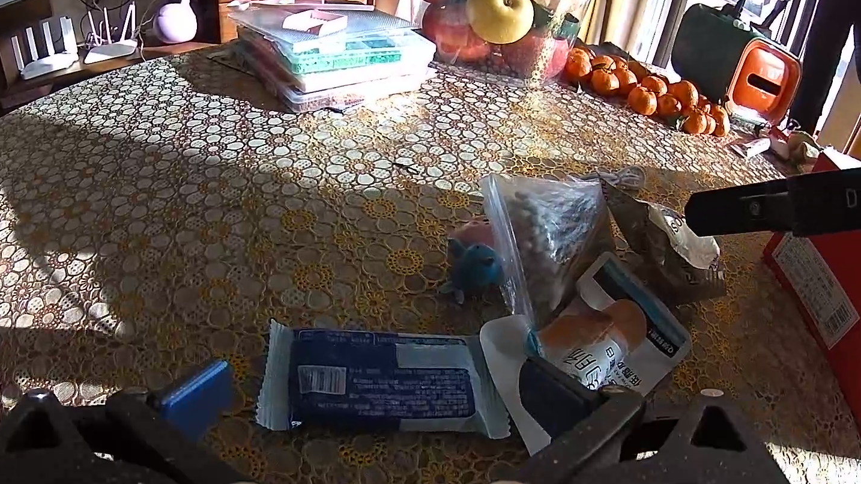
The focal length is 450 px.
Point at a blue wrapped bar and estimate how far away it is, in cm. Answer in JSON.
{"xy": [381, 382], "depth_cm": 17.0}
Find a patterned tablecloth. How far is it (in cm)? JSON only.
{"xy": [171, 190], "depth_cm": 26.9}
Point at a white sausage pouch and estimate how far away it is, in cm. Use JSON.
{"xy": [597, 352], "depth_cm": 18.2}
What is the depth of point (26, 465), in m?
0.053
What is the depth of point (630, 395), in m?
0.086
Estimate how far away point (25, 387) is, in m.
0.159
